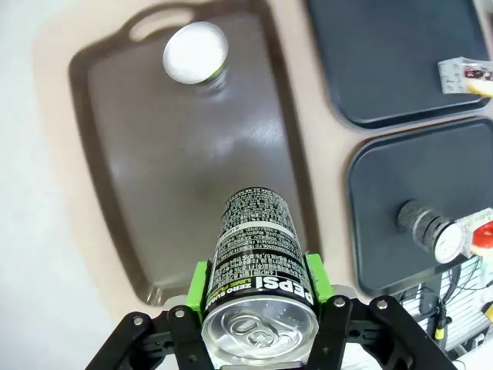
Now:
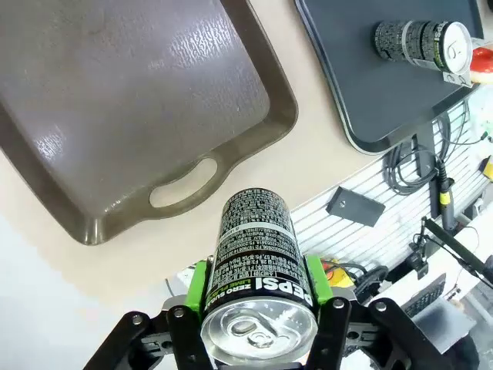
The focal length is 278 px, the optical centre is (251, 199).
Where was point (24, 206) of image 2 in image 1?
[102, 257]
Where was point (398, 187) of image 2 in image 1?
hidden
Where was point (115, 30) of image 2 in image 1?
[213, 170]
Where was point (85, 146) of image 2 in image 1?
[168, 239]
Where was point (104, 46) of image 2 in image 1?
[202, 179]
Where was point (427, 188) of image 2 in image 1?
[426, 322]
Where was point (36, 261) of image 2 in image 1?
[93, 295]
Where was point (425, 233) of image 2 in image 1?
hidden
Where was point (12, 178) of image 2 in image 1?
[101, 234]
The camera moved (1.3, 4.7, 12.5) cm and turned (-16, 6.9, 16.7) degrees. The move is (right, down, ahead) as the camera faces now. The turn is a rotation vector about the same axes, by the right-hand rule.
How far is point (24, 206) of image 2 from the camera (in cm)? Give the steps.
Match in image 1: (102, 257)
Lens distortion: too large to triangulate
Depth ≈ 25.8 cm
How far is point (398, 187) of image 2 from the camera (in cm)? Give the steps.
Match in image 1: hidden, so can't triangulate
Depth ≈ 60.6 cm
